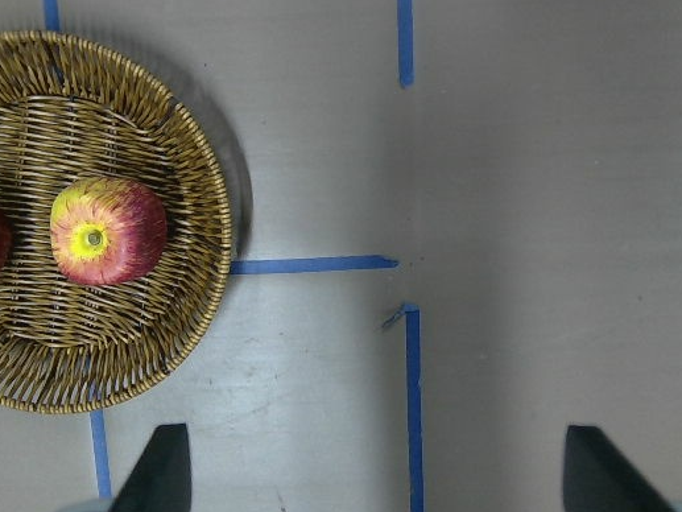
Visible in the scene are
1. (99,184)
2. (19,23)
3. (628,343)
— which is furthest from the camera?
(628,343)

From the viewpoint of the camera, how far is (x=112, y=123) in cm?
41.1

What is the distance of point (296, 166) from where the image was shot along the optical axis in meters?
0.425

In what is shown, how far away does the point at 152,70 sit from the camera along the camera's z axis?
412 millimetres

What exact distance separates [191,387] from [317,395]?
0.306 feet

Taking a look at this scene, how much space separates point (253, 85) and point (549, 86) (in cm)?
20.0

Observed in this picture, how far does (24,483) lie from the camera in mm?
464

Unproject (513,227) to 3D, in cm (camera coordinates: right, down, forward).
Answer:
(12.1, -2.0, 43.3)

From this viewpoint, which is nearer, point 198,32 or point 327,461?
point 198,32

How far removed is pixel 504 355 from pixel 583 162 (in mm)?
146

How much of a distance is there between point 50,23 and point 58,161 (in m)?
0.094

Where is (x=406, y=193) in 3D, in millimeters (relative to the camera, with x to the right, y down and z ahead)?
(46, -44, 428)

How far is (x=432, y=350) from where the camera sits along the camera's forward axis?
1.471ft

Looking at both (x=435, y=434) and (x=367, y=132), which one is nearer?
(x=367, y=132)

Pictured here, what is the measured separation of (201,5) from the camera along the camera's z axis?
40.5 cm

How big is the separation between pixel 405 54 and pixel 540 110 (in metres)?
0.099

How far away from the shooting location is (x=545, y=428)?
18.08 inches

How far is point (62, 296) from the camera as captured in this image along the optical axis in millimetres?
433

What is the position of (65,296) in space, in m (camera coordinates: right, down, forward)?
(-0.199, 0.029, 0.433)

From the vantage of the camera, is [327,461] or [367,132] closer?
[367,132]

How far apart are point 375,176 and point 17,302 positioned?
0.895ft

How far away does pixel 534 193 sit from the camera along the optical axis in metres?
0.429

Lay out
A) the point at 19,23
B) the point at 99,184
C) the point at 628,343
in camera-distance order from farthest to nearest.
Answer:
the point at 628,343, the point at 19,23, the point at 99,184
